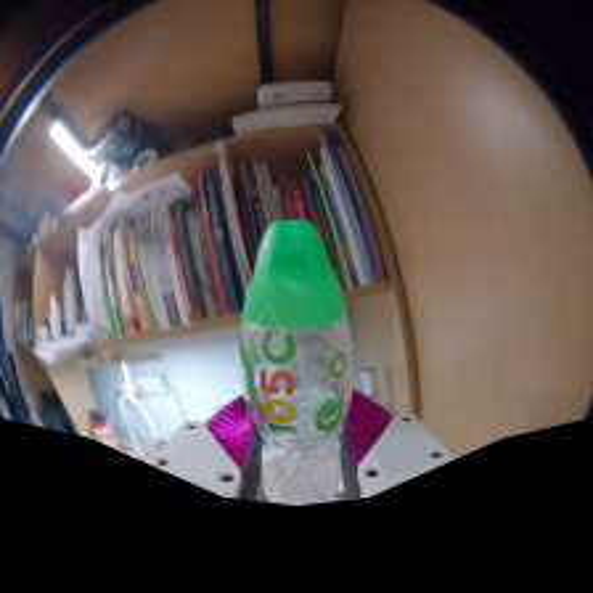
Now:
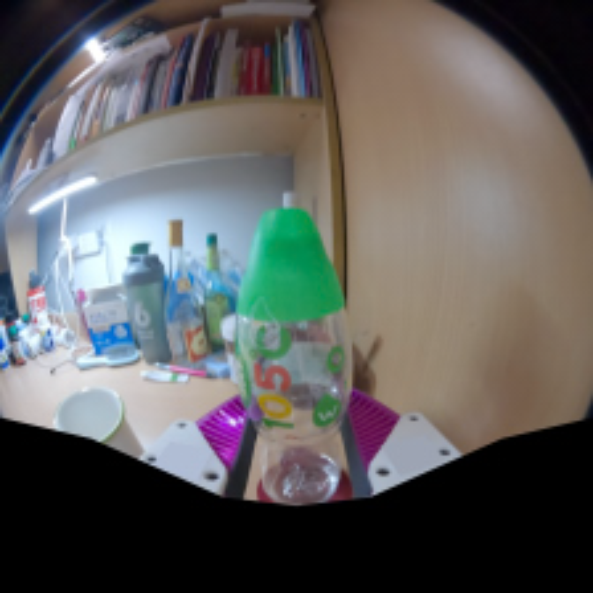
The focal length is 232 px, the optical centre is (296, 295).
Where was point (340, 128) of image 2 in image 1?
[410, 317]
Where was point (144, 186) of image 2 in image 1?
[203, 336]
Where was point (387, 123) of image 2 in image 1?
[463, 351]
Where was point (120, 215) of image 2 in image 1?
[184, 364]
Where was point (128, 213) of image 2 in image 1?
[192, 362]
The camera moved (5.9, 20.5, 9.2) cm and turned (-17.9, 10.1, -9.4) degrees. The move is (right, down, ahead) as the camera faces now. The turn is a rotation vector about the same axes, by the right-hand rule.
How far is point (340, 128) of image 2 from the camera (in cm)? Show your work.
Same point in image 1: (410, 317)
Lens distortion: too large to triangulate
Estimated depth: about 28.3 cm
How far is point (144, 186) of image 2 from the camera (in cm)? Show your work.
Same point in image 1: (203, 336)
Lens distortion: too large to triangulate
Estimated depth: about 55.3 cm
